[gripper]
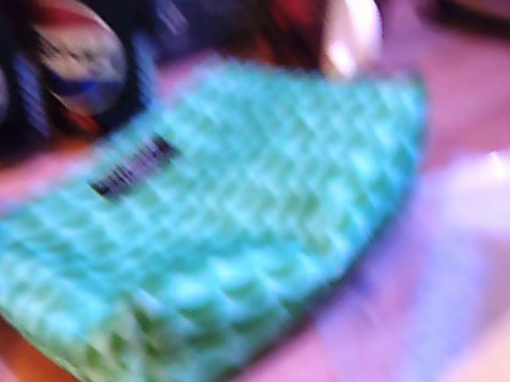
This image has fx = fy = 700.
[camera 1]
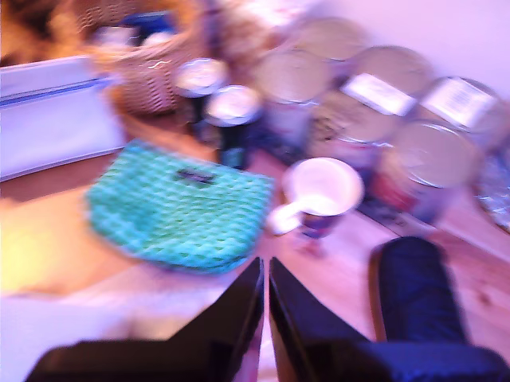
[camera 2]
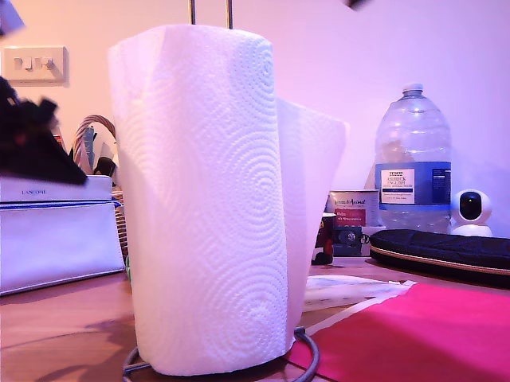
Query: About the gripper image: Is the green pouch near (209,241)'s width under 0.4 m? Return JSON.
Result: {"answer": true}
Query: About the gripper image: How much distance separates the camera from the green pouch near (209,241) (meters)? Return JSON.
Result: {"answer_m": 0.327}
